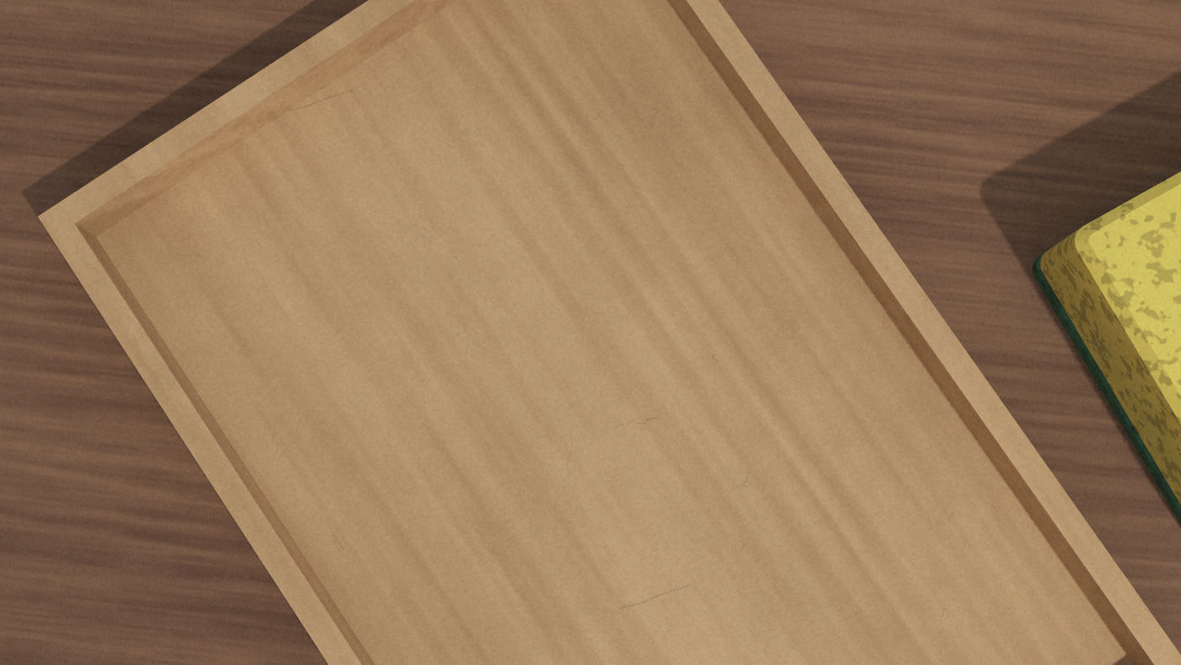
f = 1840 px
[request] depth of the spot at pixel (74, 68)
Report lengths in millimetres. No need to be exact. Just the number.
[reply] 376
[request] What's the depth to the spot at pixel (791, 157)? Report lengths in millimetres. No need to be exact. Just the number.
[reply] 359
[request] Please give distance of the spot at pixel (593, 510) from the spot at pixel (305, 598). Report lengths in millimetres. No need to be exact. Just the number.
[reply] 58
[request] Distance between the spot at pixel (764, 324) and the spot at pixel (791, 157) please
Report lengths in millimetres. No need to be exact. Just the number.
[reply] 34
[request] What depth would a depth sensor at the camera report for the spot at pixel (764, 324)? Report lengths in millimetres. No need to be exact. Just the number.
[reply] 366
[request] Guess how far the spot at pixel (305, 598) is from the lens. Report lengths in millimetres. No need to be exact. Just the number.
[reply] 345
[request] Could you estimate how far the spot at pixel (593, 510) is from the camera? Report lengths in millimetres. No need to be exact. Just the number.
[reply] 362
